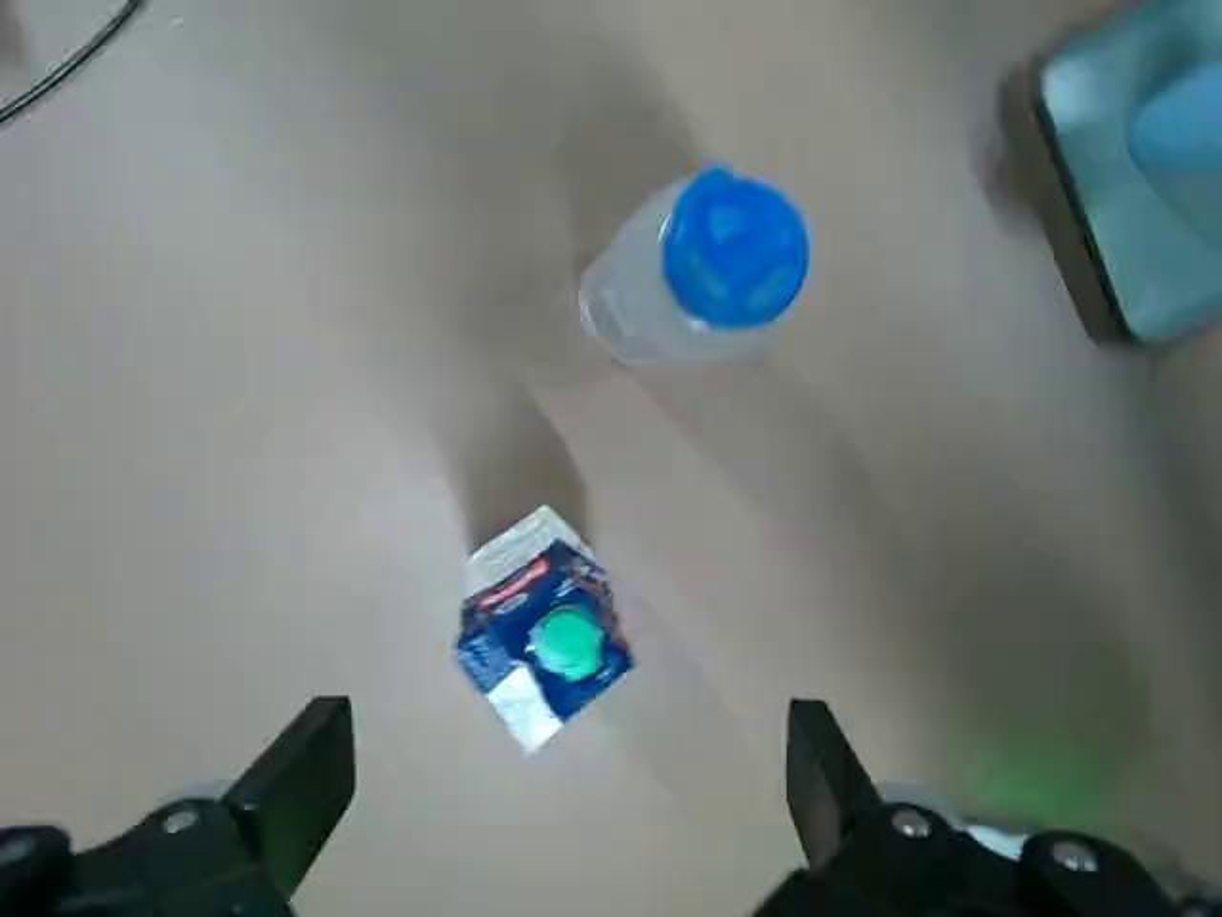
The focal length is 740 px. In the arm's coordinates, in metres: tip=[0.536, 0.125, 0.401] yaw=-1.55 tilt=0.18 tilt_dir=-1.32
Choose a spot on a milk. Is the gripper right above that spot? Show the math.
Milk: at (545, 631)
Going straight down, the gripper lands at: (519, 490)
Offset right in the image ≈ 0.007 m
Offset up in the image ≈ -0.049 m
Image right, in the arm's axes = (cos(yaw), sin(yaw)) = (cos(-1.55), sin(-1.55)) = (0.021, -1.000)
Image up, in the arm's axes = (-sin(yaw), cos(yaw)) = (1.000, 0.021)
Move = offset right × image right + offset up × image up = 0.007 × (0.021, -1.000) + (-0.049) × (1.000, 0.021) = (-0.049, -0.008) m
Goal = tip + move = (0.536, 0.125) + (-0.049, -0.008) = (0.487, 0.117) m
Distance to move = √((-0.049)² + (-0.008)²) = 0.050 m
Lined up (within 0.02 m)? 0.050 ≥ 0.02, so no
